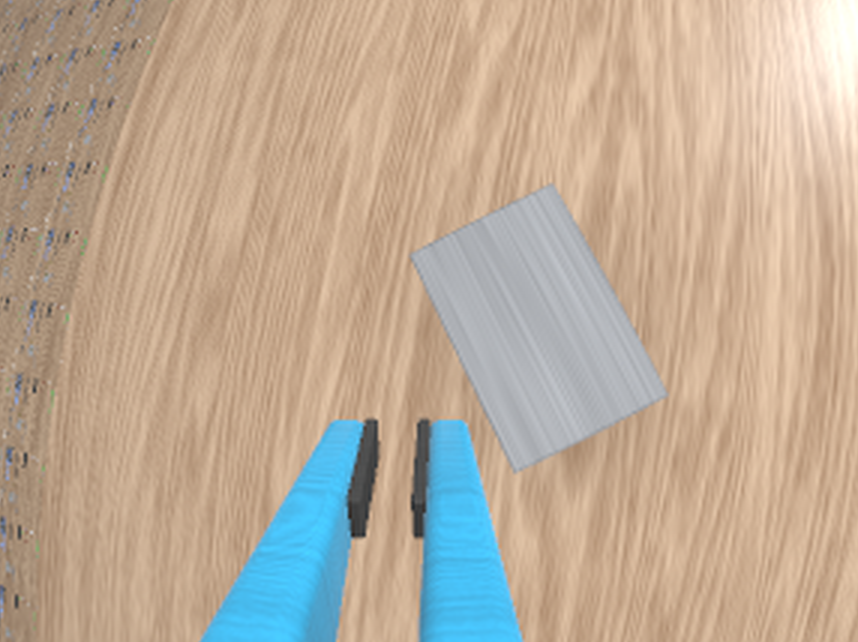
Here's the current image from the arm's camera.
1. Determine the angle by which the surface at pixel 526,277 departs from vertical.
90 deg
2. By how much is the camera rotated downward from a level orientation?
74 deg
